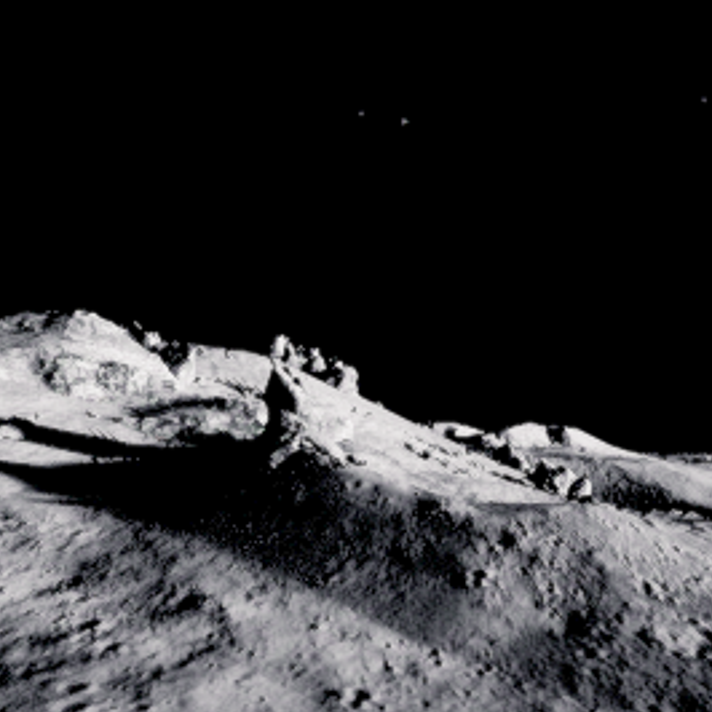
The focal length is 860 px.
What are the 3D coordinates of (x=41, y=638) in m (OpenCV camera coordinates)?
(-6.20, 5.55, 16.62)

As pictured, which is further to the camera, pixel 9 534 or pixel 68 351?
pixel 68 351

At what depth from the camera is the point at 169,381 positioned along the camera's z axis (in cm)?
5046

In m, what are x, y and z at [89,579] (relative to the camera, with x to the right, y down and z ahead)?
(-6.64, 5.55, 21.02)

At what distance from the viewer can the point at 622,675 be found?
54.7ft

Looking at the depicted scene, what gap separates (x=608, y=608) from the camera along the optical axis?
66.3 ft

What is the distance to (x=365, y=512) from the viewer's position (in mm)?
25030

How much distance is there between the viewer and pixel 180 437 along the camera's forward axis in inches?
1588

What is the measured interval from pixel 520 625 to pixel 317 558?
18.9 ft

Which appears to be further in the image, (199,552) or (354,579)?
(199,552)

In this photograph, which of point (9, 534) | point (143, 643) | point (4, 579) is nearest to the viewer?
point (143, 643)

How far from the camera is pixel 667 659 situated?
56.9 feet

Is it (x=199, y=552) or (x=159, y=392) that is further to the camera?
(x=159, y=392)

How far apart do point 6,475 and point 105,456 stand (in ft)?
18.2

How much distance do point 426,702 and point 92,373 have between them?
35.5 m

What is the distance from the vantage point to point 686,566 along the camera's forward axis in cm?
2339

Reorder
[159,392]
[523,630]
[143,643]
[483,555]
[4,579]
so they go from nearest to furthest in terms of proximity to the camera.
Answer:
1. [143,643]
2. [523,630]
3. [4,579]
4. [483,555]
5. [159,392]

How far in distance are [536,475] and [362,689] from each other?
166ft

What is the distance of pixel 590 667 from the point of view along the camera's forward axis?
1704 centimetres

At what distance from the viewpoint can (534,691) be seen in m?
15.9

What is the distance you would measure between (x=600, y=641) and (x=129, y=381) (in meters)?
33.6

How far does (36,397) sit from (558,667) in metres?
32.3

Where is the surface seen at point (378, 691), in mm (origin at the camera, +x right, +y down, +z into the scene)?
(330, 5844, 15270)
